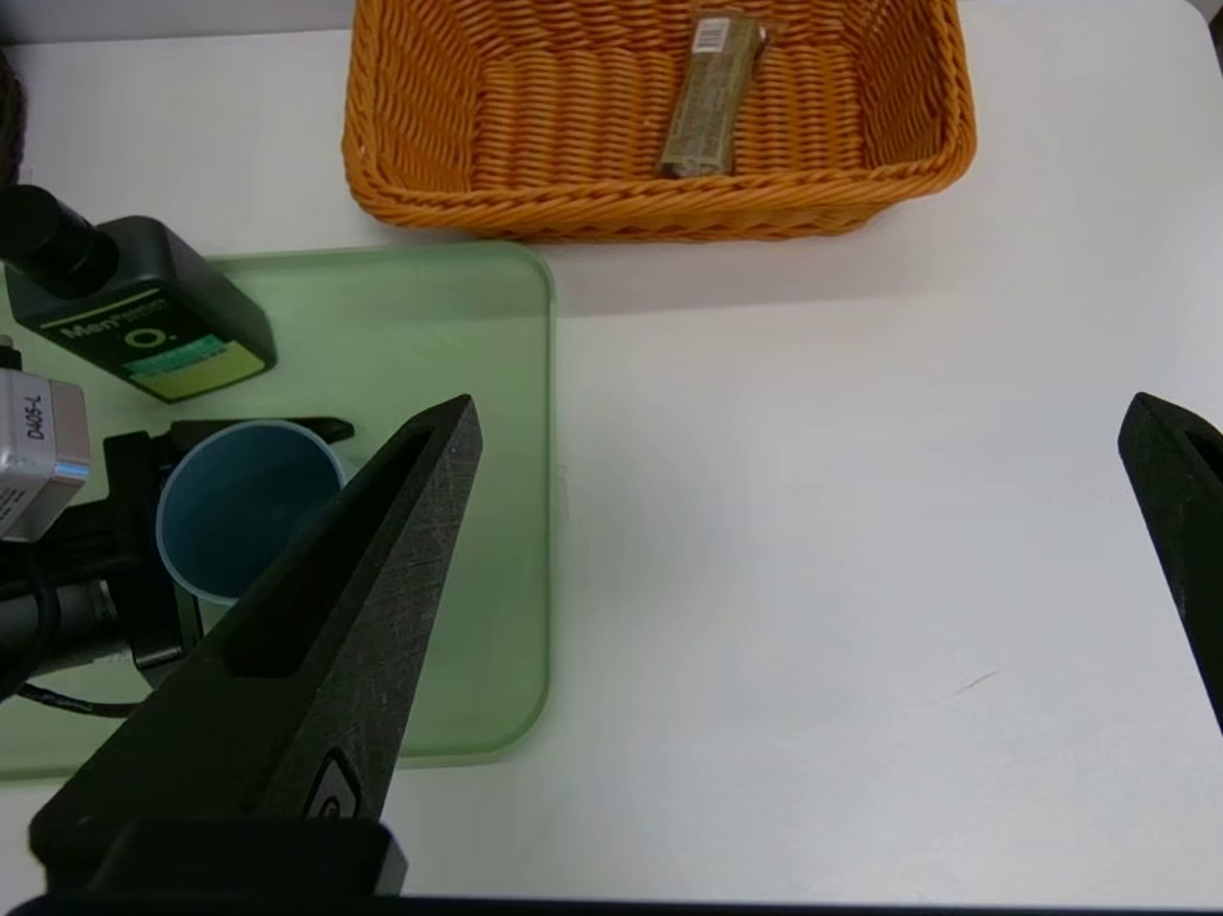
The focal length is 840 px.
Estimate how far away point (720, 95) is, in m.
0.443
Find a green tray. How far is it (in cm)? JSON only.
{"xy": [410, 325], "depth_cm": 45.7}
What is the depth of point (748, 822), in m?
0.381
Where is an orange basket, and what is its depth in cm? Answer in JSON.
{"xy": [514, 79], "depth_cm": 49.8}
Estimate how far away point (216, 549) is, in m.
0.339
